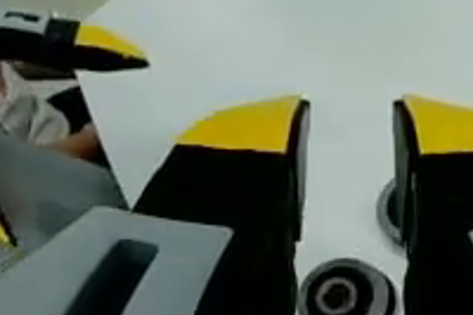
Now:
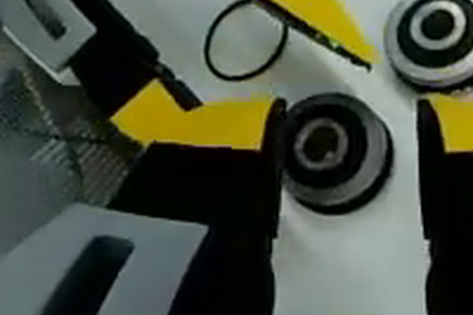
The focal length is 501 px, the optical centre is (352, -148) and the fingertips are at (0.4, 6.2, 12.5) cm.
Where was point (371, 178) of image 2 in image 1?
out of view
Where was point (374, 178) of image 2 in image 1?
out of view
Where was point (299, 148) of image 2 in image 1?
[319, 298]
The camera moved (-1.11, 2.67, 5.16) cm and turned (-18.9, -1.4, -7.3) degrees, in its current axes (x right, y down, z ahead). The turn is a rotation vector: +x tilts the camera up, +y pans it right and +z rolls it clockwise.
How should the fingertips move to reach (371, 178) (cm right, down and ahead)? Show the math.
Same point in image 1: out of view, so can't triangulate
Depth by eye ≈ 13.4 cm
Right of the camera ≈ 0.6 cm
Down from the camera ≈ 10.3 cm
From the fingertips = (right, down, depth) - fingertips = (0.6, 10.3, 13.4) - (0.4, 6.2, 12.5) = (0.2, 4.1, 0.9) cm
Would closing now pinch that exact spot? no
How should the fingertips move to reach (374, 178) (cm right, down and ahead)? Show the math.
Same point in image 1: out of view, so can't triangulate
Depth by eye ≈ 13.5 cm
Right of the camera ≈ 0.7 cm
Down from the camera ≈ 10.4 cm
From the fingertips = (right, down, depth) - fingertips = (0.7, 10.4, 13.5) - (0.4, 6.2, 12.5) = (0.3, 4.2, 1.0) cm
Would closing now pinch that exact spot? no
